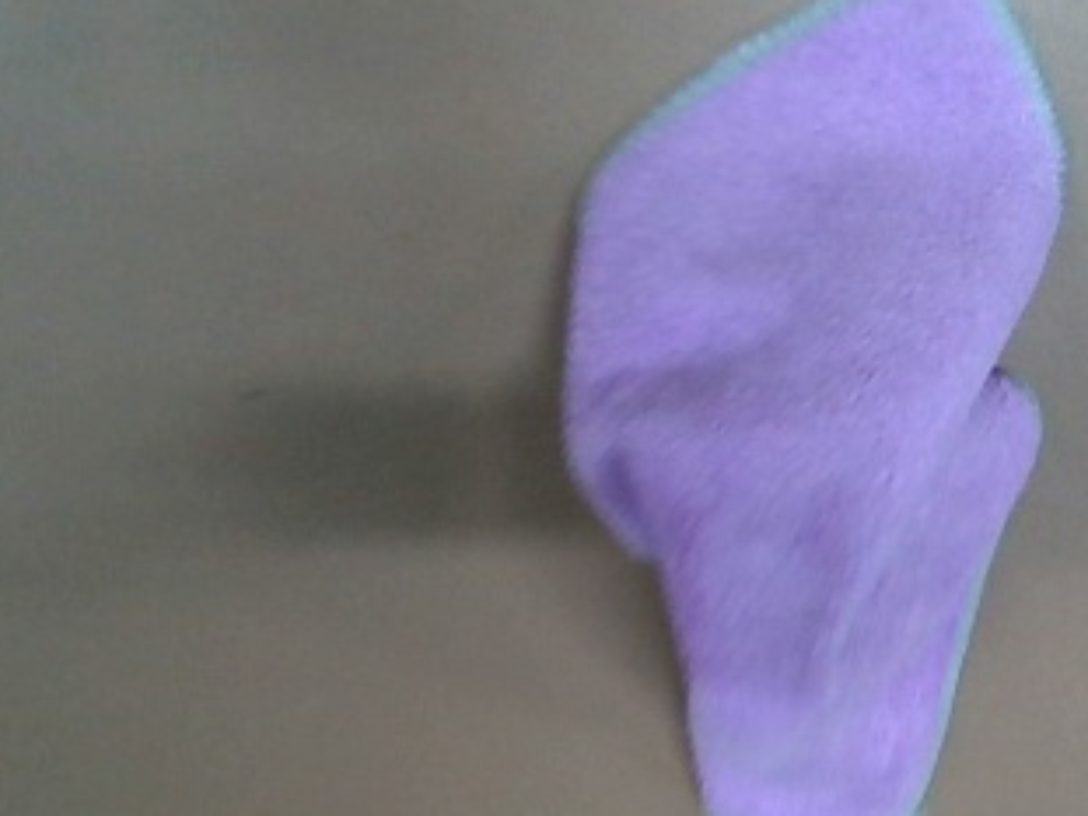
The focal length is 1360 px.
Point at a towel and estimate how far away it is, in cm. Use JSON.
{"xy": [813, 243], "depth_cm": 28.4}
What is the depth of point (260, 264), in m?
0.297
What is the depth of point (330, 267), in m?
0.298
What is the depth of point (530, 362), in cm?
30.7
